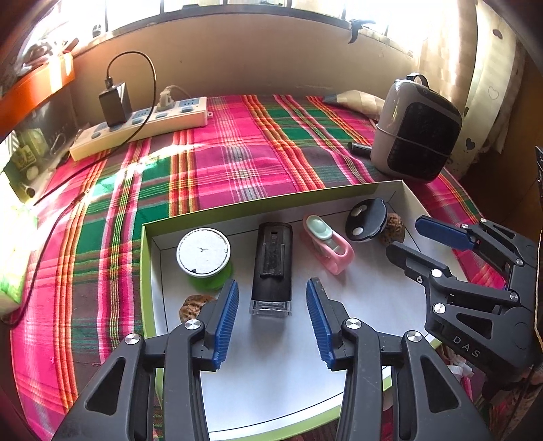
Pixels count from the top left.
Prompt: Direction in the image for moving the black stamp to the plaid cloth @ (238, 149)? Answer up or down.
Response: up

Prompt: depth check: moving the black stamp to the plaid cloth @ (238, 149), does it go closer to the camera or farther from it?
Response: farther

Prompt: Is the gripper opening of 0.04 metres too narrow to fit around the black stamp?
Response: no

